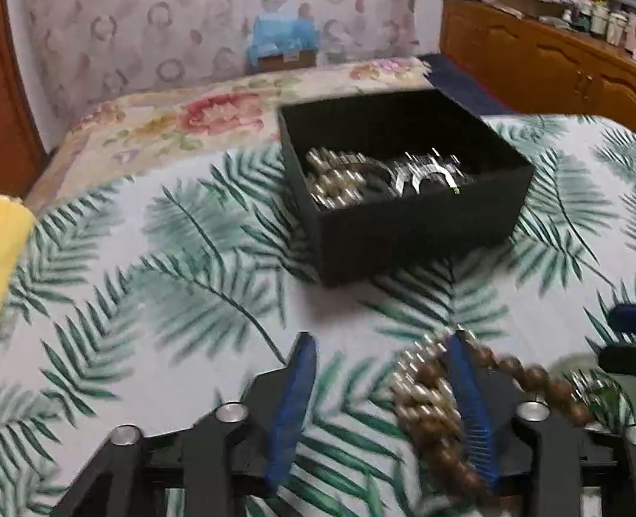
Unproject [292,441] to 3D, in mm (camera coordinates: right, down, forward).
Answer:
(-8, 44, 83)

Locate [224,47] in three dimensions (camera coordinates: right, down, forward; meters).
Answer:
(-0.546, -1.108, 1.729)

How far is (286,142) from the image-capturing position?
22.1cm

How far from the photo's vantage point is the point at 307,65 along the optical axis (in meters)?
1.69

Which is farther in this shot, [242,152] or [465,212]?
[242,152]

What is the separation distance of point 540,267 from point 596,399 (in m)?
0.09

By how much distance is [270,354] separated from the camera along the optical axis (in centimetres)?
17.9

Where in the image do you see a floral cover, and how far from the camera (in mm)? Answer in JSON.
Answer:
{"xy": [214, 108], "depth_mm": 1077}

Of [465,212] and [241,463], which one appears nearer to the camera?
[241,463]

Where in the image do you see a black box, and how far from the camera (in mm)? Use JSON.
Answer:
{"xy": [414, 224], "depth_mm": 181}

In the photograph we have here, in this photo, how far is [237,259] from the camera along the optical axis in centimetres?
22.5

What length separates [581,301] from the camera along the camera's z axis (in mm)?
179

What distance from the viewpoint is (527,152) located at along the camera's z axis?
29.4 centimetres

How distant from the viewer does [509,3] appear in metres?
1.31

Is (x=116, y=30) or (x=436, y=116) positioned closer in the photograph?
(x=436, y=116)

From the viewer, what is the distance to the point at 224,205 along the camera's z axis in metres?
0.26

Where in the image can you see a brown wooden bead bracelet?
(445, 448)

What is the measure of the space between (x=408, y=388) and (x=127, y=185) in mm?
277

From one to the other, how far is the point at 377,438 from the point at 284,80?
1.27m

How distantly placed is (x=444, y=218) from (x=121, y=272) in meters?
0.20
